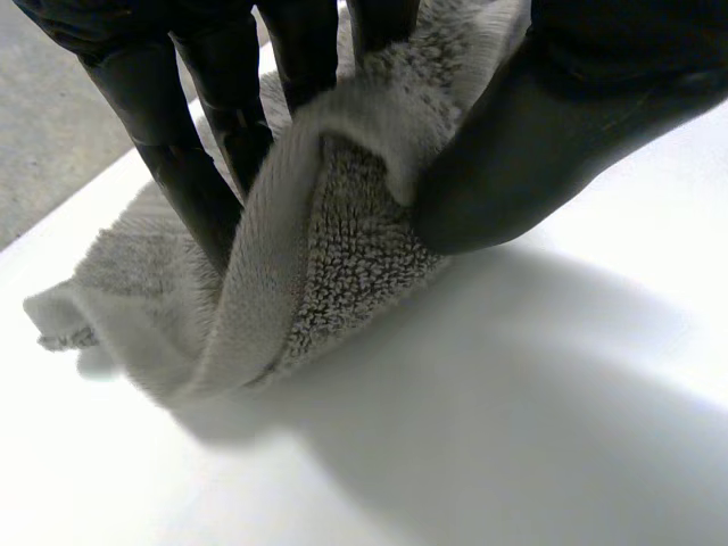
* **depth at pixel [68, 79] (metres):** 0.511
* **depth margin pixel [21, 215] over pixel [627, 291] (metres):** 0.336
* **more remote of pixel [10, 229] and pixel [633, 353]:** pixel [10, 229]
